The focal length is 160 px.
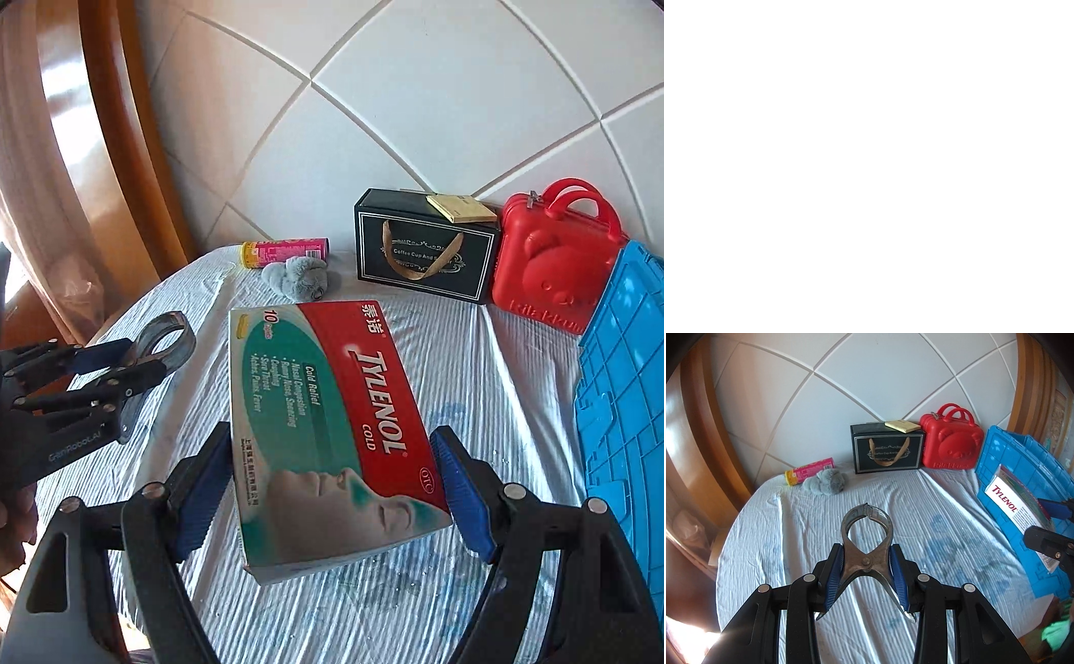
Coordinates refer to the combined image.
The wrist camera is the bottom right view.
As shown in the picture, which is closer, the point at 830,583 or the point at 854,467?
the point at 830,583

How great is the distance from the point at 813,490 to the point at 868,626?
472mm

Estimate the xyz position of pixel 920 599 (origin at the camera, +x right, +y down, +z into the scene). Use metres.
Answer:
(0.027, 0.046, 0.066)

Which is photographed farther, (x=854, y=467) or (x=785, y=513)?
(x=854, y=467)

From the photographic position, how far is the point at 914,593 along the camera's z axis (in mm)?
69

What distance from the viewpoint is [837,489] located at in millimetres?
552

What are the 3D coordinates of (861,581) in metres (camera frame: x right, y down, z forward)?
(-0.014, 0.186, 0.364)

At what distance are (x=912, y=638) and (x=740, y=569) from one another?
0.549 metres

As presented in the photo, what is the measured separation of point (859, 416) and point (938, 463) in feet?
1.268

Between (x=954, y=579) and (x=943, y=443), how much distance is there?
48.3 cm

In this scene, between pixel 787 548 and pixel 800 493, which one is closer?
pixel 787 548

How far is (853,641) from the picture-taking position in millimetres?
262

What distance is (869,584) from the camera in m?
0.357

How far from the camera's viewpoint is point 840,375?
42.9 centimetres

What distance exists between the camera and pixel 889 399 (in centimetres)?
52.7

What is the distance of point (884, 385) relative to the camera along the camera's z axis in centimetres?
48.1

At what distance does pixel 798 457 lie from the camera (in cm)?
66.4
